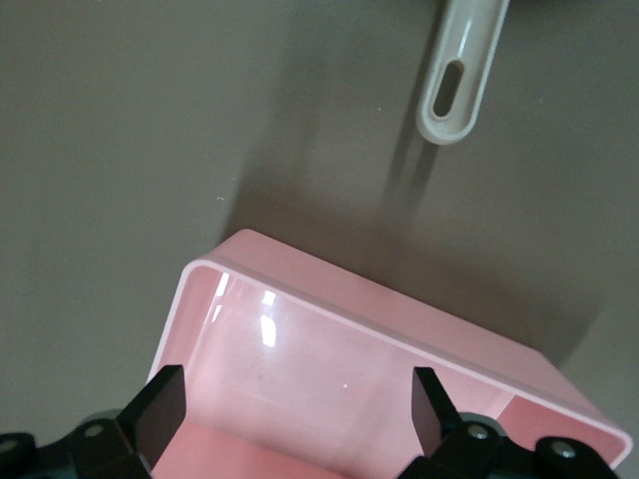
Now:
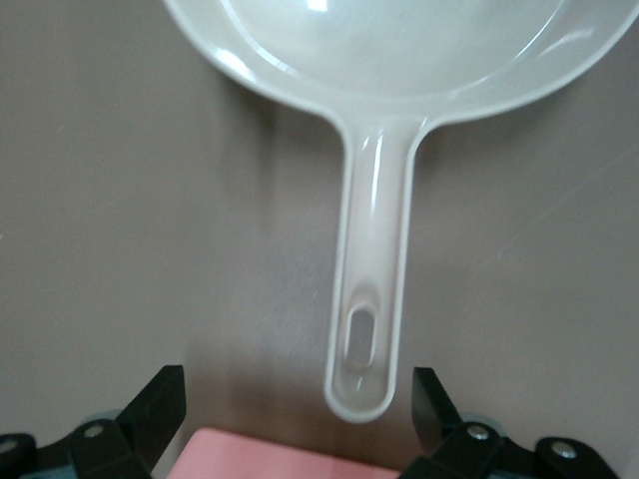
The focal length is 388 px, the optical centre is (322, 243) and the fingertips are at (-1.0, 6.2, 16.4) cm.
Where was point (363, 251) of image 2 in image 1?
[466, 24]
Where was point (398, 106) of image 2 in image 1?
out of view
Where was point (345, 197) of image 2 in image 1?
out of view
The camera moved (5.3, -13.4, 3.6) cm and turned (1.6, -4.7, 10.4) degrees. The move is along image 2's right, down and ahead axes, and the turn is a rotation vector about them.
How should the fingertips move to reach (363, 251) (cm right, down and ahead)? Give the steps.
Match in image 1: (466, 24)
Lens distortion: small
With the camera's turn undone = (466, 24) rotated by (-1.6, 4.7, -10.4) degrees = (458, 6)
Shift in y = 6 - 251 = -245 px
Pixels from centre = 6 - 243 = -237 px
Depth = (focal length * move down - pixels from centre * move ahead) / shift = (388 * (-13.4) - (-237) * 3.6) / (-245) = (-5199.2 - (-853.2)) / (-245) = -4346 / (-245) = 17.7 cm
Right of the camera = (x - centre x) * depth / focal length = (363 - 322) * 17.7 / 388 = 1.9 cm
Down from the camera = (y - centre y) * depth / focal length = (251 - 243) * 17.7 / 388 = 0.4 cm
Offset = (right, down, depth) - fingertips = (1.9, 0.4, 17.7) - (-1.0, 6.2, 16.4) = (2.9, -5.8, 1.3) cm
Would closing now pinch that exact spot? no
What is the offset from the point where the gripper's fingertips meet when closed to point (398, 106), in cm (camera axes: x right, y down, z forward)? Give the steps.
Match in image 1: out of view, so can't triangulate
Depth by eye ~ 19.8 cm
Right of the camera = (x - centre x) * depth / focal length = (398 - 322) * 19.8 / 388 = 3.9 cm
Down from the camera = (y - centre y) * depth / focal length = (106 - 243) * 19.8 / 388 = -7.0 cm
Offset = (right, down, depth) - fingertips = (3.9, -7.0, 19.8) - (-1.0, 6.2, 16.4) = (4.9, -13.2, 3.4) cm
Would closing now pinch that exact spot? no
